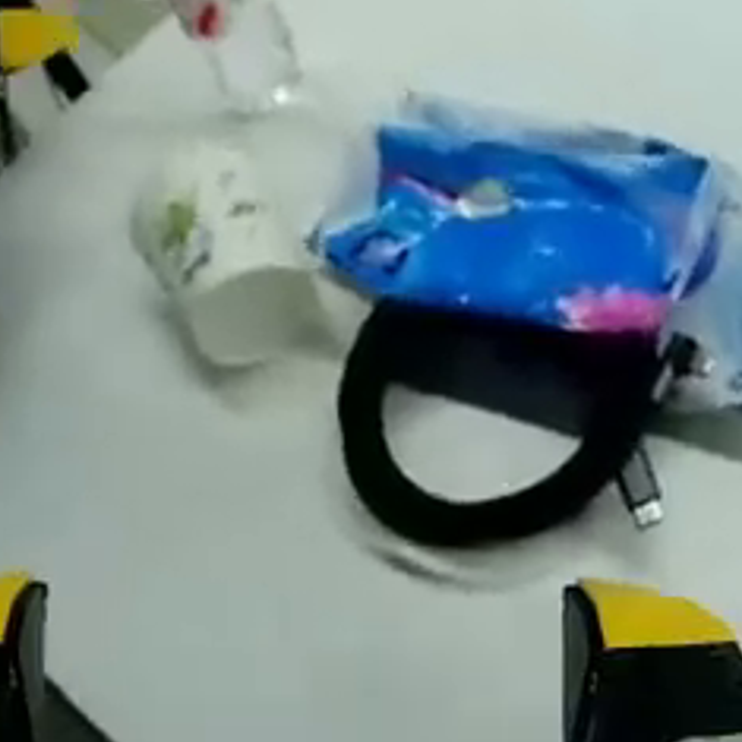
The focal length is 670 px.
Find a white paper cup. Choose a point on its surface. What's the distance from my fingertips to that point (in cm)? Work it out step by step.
Where the fingertips would meet: pixel (339, 546), depth: about 12.8 cm
White paper cup: pixel (209, 235), depth: about 26.8 cm
Forward = object depth - fingertip depth = 26.8 - 12.8 = 14.0 cm
Right of the fingertips: about -4.1 cm
Down from the fingertips: about -7.1 cm
Straight-line distance = sqrt(forward^2 + right^2 + down^2) = sqrt(14.0^2 + (-4.1)^2 + (-7.1)^2) = 16.2 cm
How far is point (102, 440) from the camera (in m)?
0.299
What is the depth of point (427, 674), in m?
0.175
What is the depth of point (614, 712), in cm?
6.5
